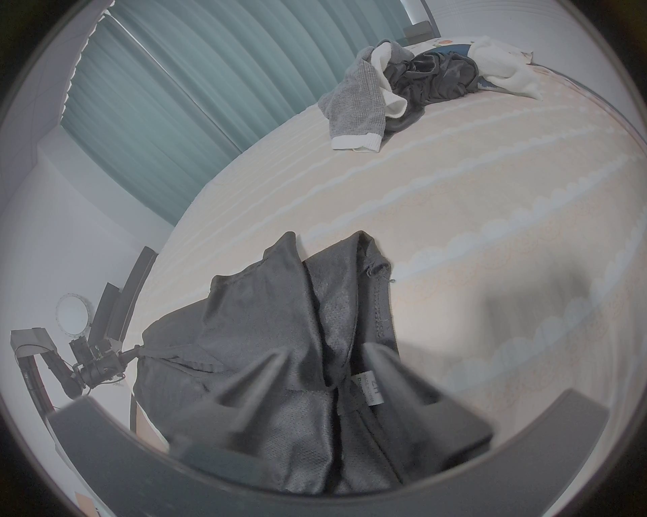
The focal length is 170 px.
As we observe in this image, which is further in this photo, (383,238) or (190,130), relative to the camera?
(190,130)

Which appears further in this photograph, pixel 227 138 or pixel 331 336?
pixel 227 138

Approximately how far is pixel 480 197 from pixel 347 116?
0.738 feet

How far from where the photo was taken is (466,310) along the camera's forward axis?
8.3cm

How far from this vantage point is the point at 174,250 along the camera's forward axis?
1.972 ft

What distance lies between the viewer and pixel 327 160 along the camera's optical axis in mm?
265

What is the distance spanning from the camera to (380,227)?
5.74 inches

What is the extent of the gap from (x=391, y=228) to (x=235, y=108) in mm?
1675

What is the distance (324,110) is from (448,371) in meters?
0.408

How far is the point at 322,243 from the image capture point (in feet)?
0.560

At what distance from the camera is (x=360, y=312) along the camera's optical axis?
112 millimetres

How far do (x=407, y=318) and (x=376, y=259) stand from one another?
1.81 inches

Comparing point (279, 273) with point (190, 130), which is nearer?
point (279, 273)

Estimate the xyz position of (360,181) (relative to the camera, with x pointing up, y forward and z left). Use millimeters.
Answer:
(91, 194, -44)

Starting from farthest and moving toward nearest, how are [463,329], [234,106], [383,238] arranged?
[234,106]
[383,238]
[463,329]

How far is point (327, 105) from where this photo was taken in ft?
0.855

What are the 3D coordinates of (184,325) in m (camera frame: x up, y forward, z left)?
(-0.109, 0.226, 0.225)

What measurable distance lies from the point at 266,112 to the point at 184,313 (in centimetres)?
153.5

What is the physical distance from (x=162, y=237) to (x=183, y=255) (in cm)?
220.9

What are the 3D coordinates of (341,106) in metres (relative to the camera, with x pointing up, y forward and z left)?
(0.249, 0.229, -0.031)

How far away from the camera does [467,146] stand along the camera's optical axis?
139 mm

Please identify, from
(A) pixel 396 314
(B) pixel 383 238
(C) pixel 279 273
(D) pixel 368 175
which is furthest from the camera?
(D) pixel 368 175

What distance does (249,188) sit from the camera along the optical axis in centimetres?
40.2
